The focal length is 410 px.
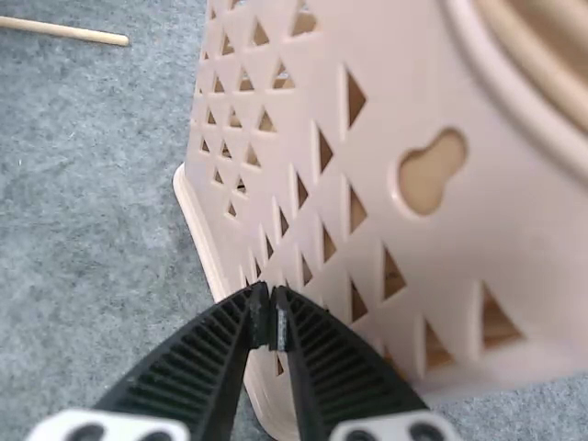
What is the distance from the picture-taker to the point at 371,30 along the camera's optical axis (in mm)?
78

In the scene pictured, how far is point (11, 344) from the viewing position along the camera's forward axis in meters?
0.158

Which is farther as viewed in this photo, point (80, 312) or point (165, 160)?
point (165, 160)

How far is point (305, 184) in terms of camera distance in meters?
0.109

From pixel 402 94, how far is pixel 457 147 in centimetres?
1.4

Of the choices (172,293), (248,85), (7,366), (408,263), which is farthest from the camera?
(172,293)

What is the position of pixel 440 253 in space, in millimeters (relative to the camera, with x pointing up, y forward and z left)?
(-6, 75, -25)

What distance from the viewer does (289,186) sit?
0.117m

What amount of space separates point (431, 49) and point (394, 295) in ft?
0.159

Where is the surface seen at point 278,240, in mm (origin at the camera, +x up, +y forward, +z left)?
(-6, 130, 8)

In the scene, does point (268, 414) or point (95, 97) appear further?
point (95, 97)

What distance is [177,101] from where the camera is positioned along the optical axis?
244 mm

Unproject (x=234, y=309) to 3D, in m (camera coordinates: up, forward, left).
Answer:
(-0.025, 0.116, 0.019)

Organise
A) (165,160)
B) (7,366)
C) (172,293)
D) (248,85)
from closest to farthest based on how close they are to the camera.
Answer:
(248,85) < (7,366) < (172,293) < (165,160)

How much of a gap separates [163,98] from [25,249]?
0.365ft

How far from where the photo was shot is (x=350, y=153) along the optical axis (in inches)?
3.56

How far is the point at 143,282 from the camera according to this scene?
0.606ft

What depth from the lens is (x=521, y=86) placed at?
0.200 ft

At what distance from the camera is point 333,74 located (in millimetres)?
90

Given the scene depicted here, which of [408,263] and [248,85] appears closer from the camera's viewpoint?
[408,263]

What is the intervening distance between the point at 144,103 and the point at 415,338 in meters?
0.209

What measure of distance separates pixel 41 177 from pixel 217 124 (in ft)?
0.332
